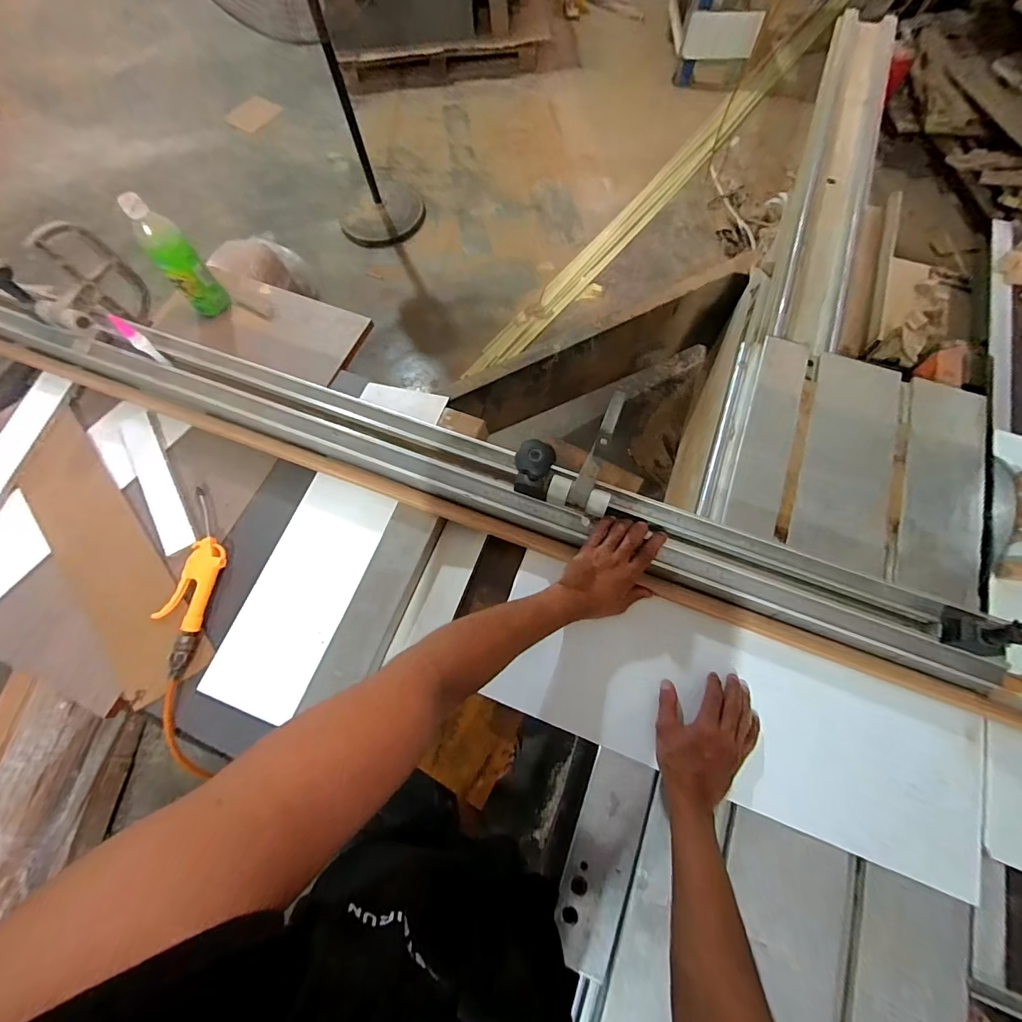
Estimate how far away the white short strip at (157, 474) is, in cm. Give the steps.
Edge pixels: (132, 410), (184, 550)
Actual size ≈ 24.5 cm
Apparent size = sqrt((184 - 132)^2 + (550 - 410)^2) = 149 px
Focal length ≈ 440 px
Distance from the camera = focal length * actual size / apparent size = 440 * 24.5 / 149 = 72.3 cm
